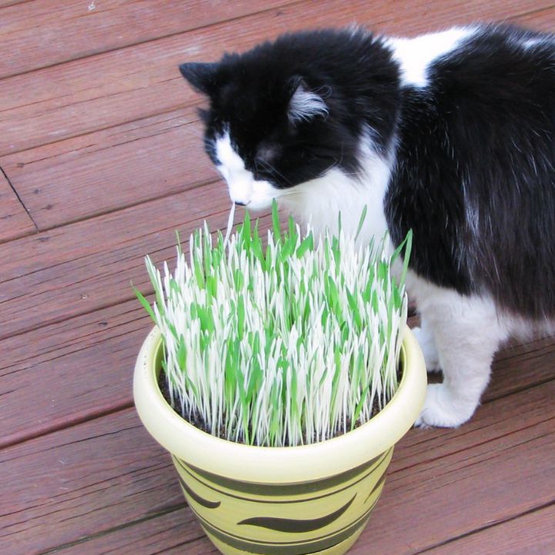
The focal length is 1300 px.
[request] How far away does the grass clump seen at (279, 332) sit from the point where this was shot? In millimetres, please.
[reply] 1027
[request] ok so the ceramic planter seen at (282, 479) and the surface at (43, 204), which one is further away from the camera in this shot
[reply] surface at (43, 204)
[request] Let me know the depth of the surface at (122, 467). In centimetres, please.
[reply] 119.3
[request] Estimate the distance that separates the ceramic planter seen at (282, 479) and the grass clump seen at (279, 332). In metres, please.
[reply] 0.120
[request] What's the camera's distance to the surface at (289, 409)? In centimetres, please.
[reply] 100.1
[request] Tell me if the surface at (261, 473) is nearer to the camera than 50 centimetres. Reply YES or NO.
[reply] NO
